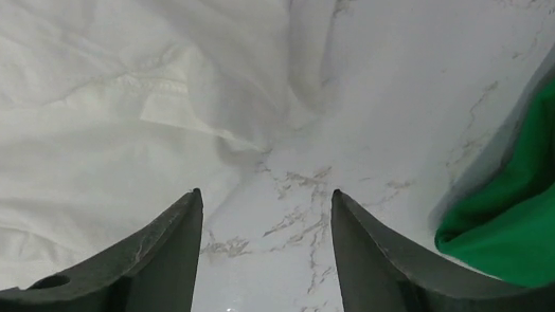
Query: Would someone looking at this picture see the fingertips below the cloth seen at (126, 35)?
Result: yes
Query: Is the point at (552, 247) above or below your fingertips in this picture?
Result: below
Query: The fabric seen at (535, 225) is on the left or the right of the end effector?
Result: right
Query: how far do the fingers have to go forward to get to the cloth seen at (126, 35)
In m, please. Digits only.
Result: 0.071
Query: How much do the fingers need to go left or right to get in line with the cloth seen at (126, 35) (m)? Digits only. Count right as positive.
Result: -0.060
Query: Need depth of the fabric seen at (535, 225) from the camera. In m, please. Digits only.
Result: 0.211
